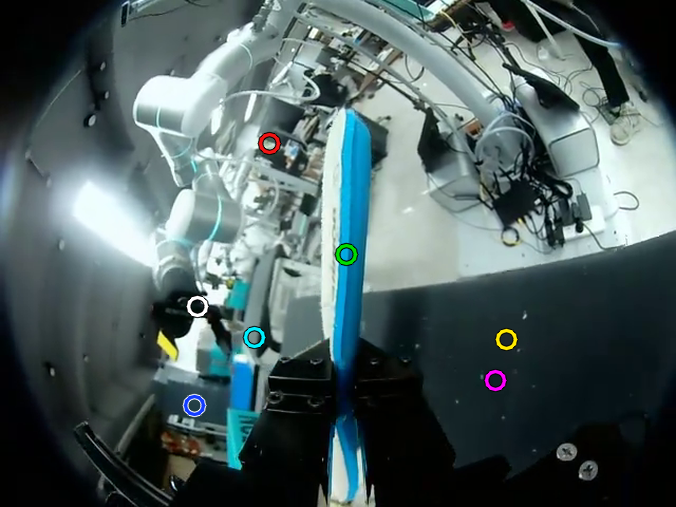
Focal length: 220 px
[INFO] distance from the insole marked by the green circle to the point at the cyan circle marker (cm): 143.0
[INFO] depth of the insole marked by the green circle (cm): 7.9
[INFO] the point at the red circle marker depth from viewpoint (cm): 209.0
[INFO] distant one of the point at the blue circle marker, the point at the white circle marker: point at the blue circle marker
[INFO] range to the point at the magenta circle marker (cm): 13.8
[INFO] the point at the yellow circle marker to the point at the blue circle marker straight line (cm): 190.7
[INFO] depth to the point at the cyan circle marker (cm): 128.1
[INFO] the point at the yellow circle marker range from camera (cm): 14.5
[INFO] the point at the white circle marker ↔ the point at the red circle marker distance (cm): 232.5
